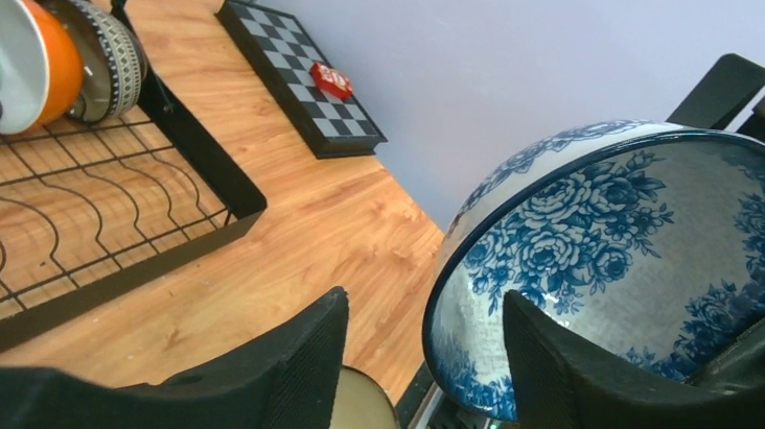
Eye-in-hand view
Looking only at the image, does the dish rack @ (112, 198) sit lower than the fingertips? No.
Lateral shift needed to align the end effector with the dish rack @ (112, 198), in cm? About 30.3 cm left, I think.
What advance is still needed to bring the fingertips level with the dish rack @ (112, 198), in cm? I'd say 21.6 cm.
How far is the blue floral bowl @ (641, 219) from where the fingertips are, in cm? 8.8 cm away.
